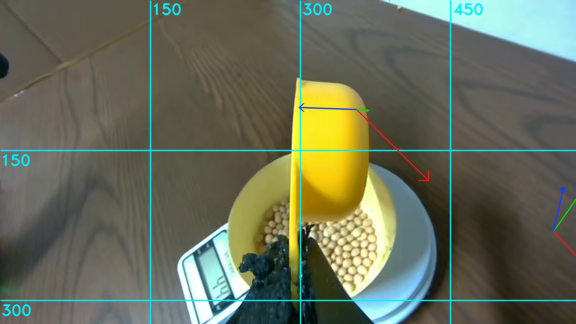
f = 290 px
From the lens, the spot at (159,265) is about 30.9 cm away.
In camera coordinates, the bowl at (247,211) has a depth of 23.7 cm.
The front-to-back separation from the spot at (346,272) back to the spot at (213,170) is 16.4 cm.
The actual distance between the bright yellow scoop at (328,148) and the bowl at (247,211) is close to 15.1 cm.
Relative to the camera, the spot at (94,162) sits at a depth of 45.4 cm.
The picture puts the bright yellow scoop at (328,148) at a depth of 10.0 cm.
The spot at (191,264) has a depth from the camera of 28.1 cm.
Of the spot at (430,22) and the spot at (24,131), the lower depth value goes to the spot at (430,22).
